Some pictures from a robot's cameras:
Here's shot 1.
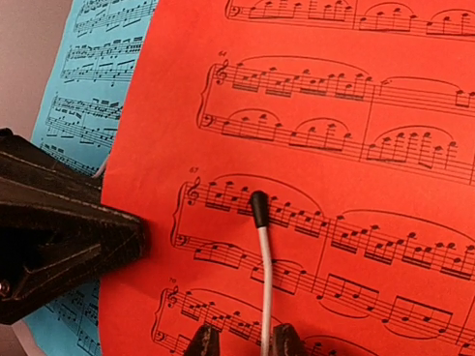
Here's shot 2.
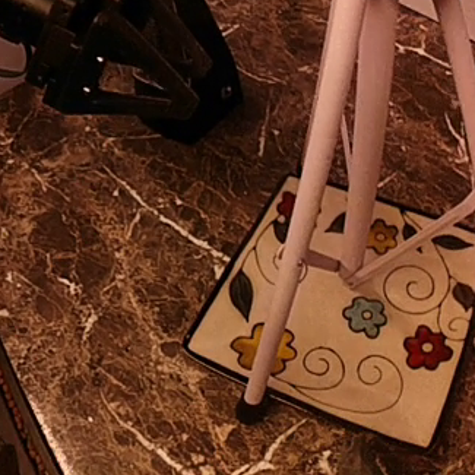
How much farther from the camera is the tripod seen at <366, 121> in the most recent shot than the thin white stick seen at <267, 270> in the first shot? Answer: 15.4 cm
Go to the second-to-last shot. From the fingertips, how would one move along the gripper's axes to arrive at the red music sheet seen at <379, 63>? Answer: Right 4.2 cm / up 7.6 cm / forward 3.9 cm
